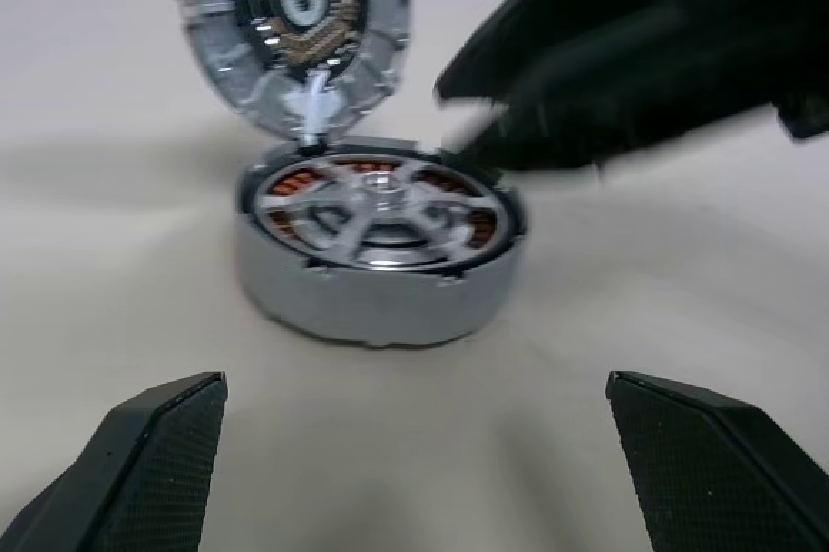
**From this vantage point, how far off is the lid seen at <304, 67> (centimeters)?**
20.1cm

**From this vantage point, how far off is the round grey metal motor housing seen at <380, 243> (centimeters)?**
17.0cm

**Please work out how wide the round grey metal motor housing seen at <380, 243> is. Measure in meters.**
0.084m

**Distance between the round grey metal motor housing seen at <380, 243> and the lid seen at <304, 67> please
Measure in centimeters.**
8.1cm

